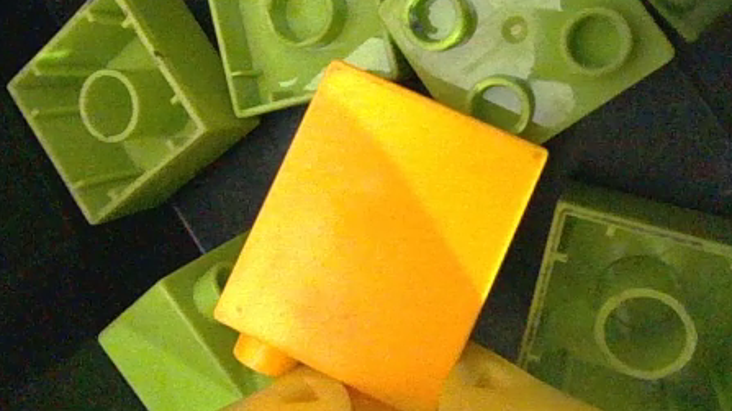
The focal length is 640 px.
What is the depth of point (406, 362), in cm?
8.0
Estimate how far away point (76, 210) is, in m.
0.119
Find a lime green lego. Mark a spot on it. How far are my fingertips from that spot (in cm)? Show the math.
Where the fingertips would meet: pixel (392, 391), depth ≈ 9.3 cm
Lime green lego: pixel (123, 100), depth ≈ 11.8 cm
Ahead = object depth − fingertip depth = 11.8 − 9.3 = 2.5 cm
Right of the fingertips ≈ -4.9 cm
Down from the fingertips ≈ -4.4 cm
Total distance = √(ahead² + right² + down²) = √(2.5² + (-4.9)² + (-4.4)²) = 7.0 cm
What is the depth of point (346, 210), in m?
0.083
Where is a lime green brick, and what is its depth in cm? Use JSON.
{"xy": [523, 30], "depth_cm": 9.1}
